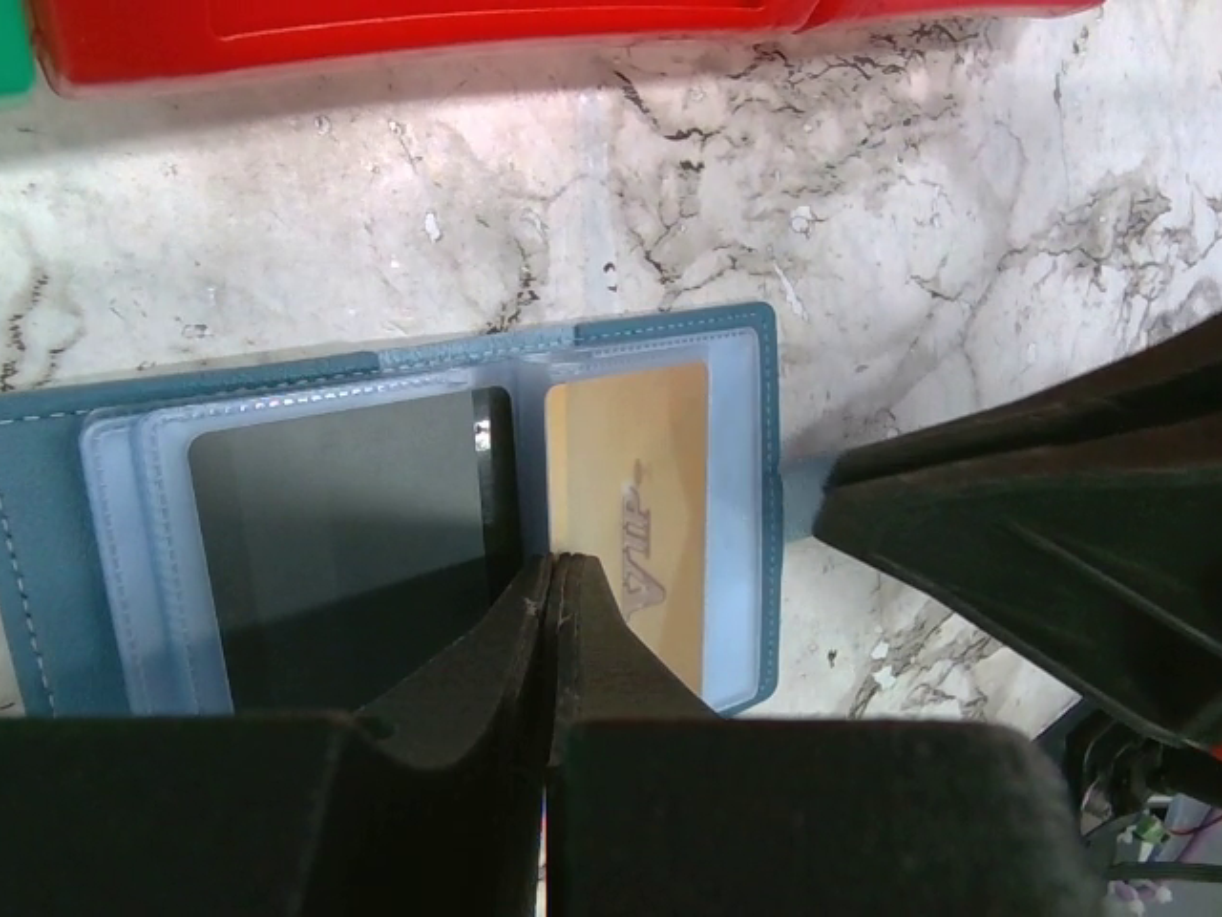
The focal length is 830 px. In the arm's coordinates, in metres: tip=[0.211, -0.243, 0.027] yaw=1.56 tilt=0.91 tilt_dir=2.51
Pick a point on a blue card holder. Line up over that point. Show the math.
Blue card holder: pixel (75, 619)
Where the gripper would land: (501, 548)
Offset right in the image ≈ -0.073 m
Offset up in the image ≈ 0.003 m
Image right, in the arm's axes = (cos(yaw), sin(yaw)) = (cos(1.56), sin(1.56)) = (0.011, 1.000)
Image up, in the arm's axes = (-sin(yaw), cos(yaw)) = (-1.000, 0.011)
Move = offset right · image right + offset up · image up = -0.073 · (0.011, 1.000) + 0.003 · (-1.000, 0.011) = (-0.004, -0.073) m
New position = tip + move = (0.211, -0.243) + (-0.004, -0.073) = (0.207, -0.316) m
Distance to move = √((-0.004)² + (-0.073)²) = 0.073 m
Lined up already (within 0.02 m)? 0.073 ≥ 0.02, so no
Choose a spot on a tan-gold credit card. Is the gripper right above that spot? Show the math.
Tan-gold credit card: pixel (627, 421)
Where the gripper would land: (501, 548)
Offset right in the image ≈ 0.023 m
Offset up in the image ≈ 0.024 m
Image right, in the arm's axes = (cos(yaw), sin(yaw)) = (cos(1.56), sin(1.56)) = (0.011, 1.000)
Image up, in the arm's axes = (-sin(yaw), cos(yaw)) = (-1.000, 0.011)
Move = offset right · image right + offset up · image up = 0.023 · (0.011, 1.000) + 0.024 · (-1.000, 0.011) = (-0.024, 0.023) m
New position = tip + move = (0.211, -0.243) + (-0.024, 0.023) = (0.187, -0.220) m
Distance to move = √((-0.024)² + 0.023²) = 0.033 m
Lined up (within 0.02 m)? 0.033 ≥ 0.02, so no
